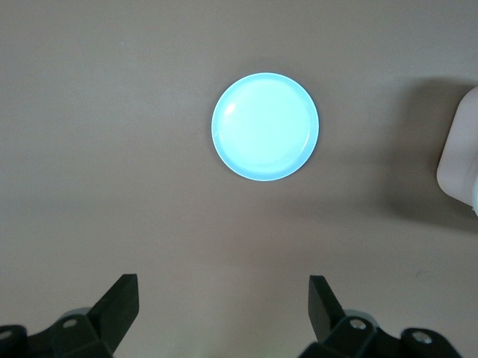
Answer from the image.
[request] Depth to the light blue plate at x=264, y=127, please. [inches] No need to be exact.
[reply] 20 inches
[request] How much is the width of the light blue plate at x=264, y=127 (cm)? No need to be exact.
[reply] 19 centimetres
